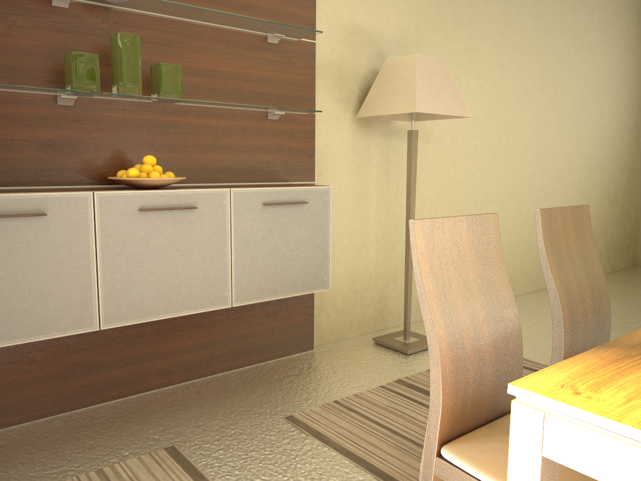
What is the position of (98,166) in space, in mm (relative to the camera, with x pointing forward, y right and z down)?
(2534, -1013, -336)

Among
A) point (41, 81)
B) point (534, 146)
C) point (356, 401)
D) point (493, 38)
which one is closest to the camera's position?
point (41, 81)

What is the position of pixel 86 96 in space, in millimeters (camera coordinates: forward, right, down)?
(2354, -994, -609)

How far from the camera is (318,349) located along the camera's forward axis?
3476 millimetres

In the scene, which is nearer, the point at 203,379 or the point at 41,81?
the point at 41,81

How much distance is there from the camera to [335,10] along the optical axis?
3.33 meters

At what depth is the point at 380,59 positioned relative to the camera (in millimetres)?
3599

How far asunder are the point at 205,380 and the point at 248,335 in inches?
13.6

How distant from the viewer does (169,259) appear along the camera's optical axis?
95.8 inches

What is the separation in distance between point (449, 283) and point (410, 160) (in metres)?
2.11

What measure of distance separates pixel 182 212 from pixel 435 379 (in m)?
1.49

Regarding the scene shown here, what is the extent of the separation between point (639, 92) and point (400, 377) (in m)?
4.83

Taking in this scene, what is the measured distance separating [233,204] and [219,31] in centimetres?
93

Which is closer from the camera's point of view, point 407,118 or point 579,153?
point 407,118

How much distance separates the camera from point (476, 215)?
4.96 ft

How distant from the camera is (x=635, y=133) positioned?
238 inches

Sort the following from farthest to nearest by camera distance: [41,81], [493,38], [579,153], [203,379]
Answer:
1. [579,153]
2. [493,38]
3. [203,379]
4. [41,81]

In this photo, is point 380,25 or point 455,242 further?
point 380,25

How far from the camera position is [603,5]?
5310mm

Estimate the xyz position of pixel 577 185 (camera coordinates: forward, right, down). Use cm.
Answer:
(538, 249, -54)

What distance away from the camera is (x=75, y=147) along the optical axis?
246 centimetres

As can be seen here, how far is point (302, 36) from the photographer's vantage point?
2993 millimetres

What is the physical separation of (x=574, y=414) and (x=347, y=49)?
9.71 feet
